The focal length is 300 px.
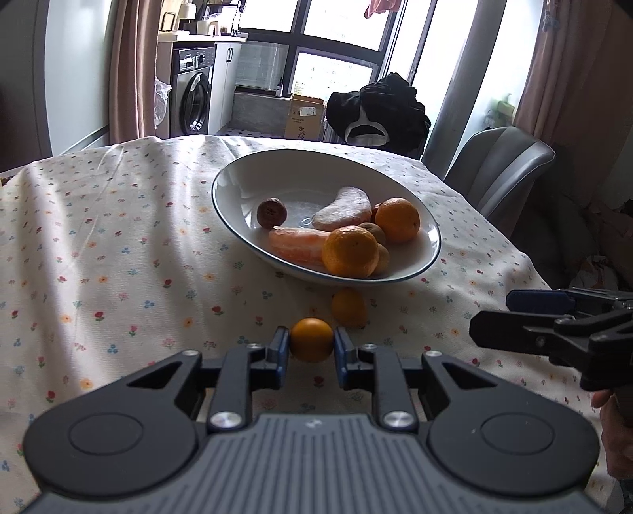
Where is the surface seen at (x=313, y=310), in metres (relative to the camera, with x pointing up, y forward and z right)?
(-0.033, 0.206, 0.001)

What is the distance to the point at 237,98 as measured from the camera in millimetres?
2373

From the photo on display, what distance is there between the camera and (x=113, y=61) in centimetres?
66.9

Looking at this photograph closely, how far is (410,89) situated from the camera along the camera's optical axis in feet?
3.43

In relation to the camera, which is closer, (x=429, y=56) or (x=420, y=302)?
(x=420, y=302)

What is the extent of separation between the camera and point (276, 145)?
0.42m

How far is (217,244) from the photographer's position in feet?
0.77

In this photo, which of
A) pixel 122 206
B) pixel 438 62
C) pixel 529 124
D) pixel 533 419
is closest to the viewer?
pixel 533 419

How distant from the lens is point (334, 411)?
153 mm

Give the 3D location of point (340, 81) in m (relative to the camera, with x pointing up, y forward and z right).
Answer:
(1.742, 2.406, 0.274)

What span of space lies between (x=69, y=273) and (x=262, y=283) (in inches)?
6.13

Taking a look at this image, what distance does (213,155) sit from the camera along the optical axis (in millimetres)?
361

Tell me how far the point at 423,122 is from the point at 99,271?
1239 mm

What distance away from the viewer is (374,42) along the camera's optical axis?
207.0cm

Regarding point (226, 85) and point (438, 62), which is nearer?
point (438, 62)

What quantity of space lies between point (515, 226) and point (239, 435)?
149.2 cm

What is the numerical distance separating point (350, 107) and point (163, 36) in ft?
3.25

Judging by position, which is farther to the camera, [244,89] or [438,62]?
[244,89]

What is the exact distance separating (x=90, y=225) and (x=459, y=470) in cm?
30.3

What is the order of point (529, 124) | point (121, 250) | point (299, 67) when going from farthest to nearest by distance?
point (299, 67)
point (529, 124)
point (121, 250)

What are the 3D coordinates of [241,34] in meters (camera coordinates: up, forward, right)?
(2.054, 1.987, -0.629)

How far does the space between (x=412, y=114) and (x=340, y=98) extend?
308 mm

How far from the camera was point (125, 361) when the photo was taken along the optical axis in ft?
0.47
